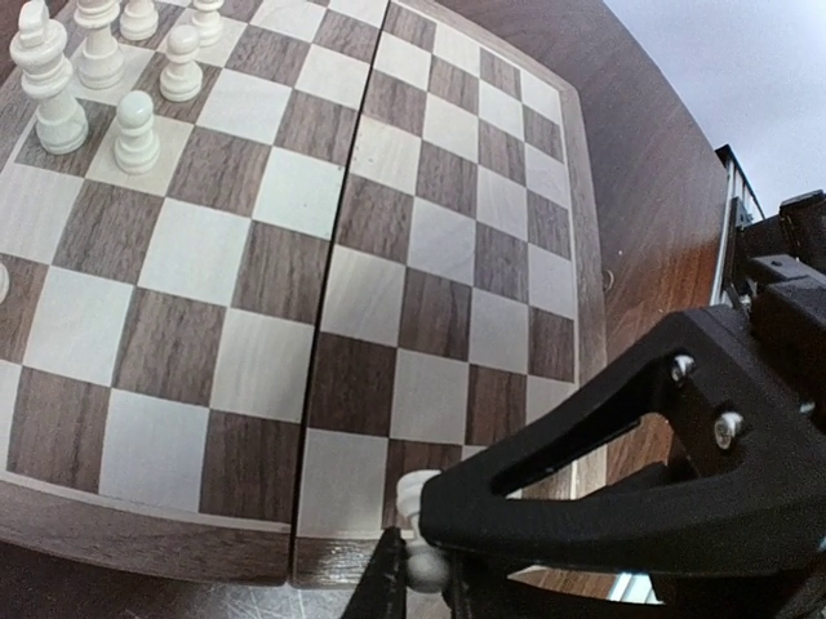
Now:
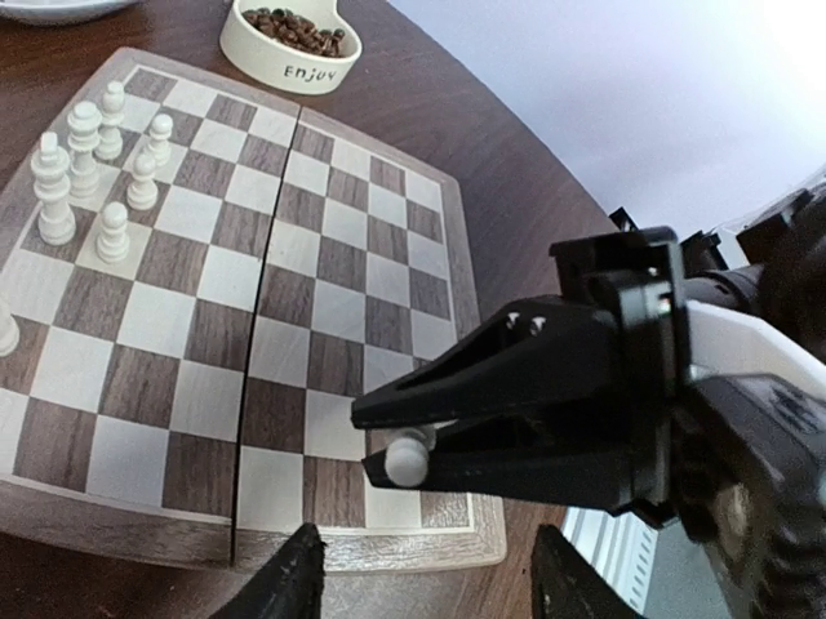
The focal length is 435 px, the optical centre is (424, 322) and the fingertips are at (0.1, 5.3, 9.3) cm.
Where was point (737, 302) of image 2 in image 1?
out of view
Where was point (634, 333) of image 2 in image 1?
out of view
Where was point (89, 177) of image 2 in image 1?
[108, 61]
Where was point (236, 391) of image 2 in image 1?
[303, 352]
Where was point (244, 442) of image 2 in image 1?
[311, 424]
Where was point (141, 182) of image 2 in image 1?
[178, 64]
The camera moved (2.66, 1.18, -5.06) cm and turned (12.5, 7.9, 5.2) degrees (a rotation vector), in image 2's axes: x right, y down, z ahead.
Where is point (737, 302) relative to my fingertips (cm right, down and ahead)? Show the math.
In image 1: out of view, so can't triangulate
Depth ~ 13.3 cm
Right of the camera ~ 11.6 cm
Down from the camera ~ -0.7 cm
From the fingertips = (right, down, depth) - fingertips = (11.6, -0.7, 13.3) - (0.1, 5.3, 9.3) = (11.5, -6.0, 4.0) cm
Between the fingers? no
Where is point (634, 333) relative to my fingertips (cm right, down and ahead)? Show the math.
In image 1: out of view, so can't triangulate
Depth ~ 11.0 cm
Right of the camera ~ 5.7 cm
Down from the camera ~ 0.3 cm
From the fingertips = (right, down, depth) - fingertips = (5.7, 0.3, 11.0) - (0.1, 5.3, 9.3) = (5.6, -5.0, 1.7) cm
Between the fingers? no
